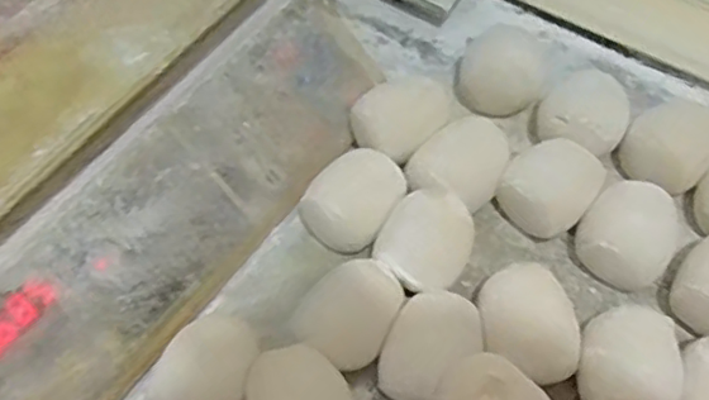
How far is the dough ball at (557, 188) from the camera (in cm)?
43.7
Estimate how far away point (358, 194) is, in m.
0.409
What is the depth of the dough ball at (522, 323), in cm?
39.9
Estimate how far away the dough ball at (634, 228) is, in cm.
42.5
